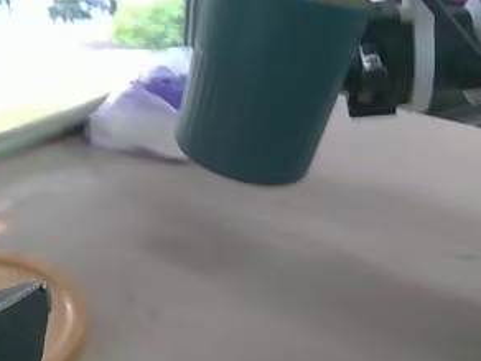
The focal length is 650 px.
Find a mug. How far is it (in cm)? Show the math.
Position in the image: (267, 71)
Endpoints: (195, 49), (336, 95)
Size in pixels = sqrt((336 - 195)^2 + (95 - 49)^2) = 148 px
True size: about 7.9 cm
Distance = focal length * true size / size in pixels = 650 * 7.9 / 148 = 34.7 cm
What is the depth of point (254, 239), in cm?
41.8
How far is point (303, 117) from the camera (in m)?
0.341
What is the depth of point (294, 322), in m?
0.343
